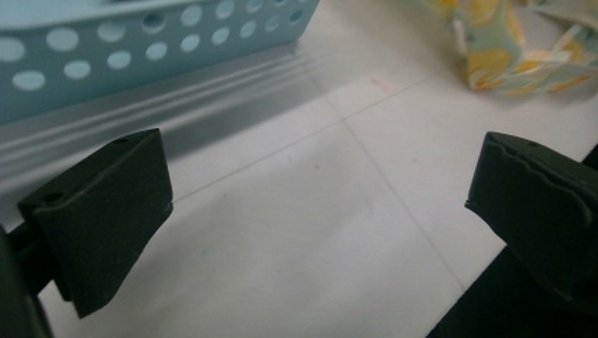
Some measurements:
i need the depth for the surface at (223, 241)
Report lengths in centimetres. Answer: 12.8
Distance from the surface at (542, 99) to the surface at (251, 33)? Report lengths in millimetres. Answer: 240
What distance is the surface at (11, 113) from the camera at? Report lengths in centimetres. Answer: 11.6
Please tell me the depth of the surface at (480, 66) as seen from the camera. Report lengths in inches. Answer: 8.3
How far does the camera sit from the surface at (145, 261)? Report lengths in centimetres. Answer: 11.7
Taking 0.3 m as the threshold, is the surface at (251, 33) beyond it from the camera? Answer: No.
